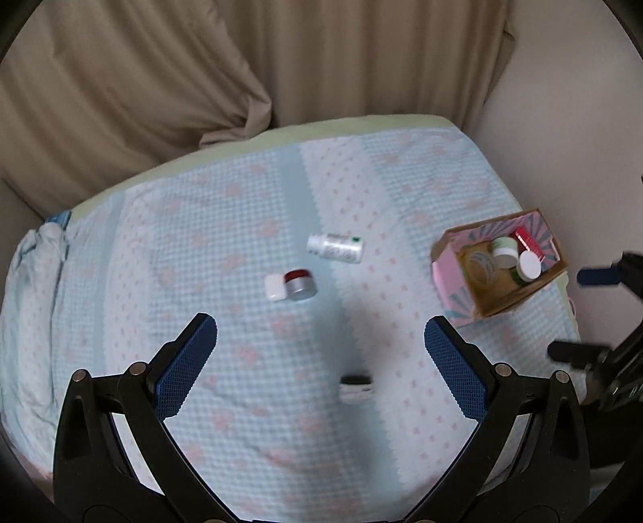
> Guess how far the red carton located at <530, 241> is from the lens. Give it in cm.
around 44.8 centimetres
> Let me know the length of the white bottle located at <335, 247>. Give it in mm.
around 117 millimetres
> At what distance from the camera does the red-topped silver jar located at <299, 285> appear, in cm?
around 45.7 centimetres
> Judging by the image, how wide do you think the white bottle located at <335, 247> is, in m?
around 0.054 metres
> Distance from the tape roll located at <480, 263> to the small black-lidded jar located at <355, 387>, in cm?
around 38.2 centimetres
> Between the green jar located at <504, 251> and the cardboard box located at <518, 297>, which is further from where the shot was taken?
the green jar
